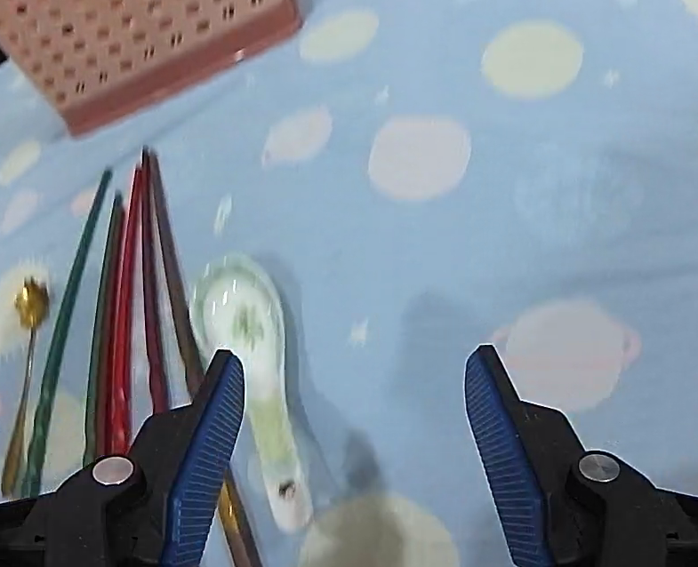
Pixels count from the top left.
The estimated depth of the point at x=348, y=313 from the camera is 0.21 metres.
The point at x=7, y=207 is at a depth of 0.34 metres.
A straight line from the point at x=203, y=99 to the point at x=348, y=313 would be 0.18 metres long.
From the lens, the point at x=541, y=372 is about 0.18 metres away.
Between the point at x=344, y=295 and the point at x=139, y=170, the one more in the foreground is the point at x=344, y=295.
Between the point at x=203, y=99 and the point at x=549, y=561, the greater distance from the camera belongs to the point at x=203, y=99.
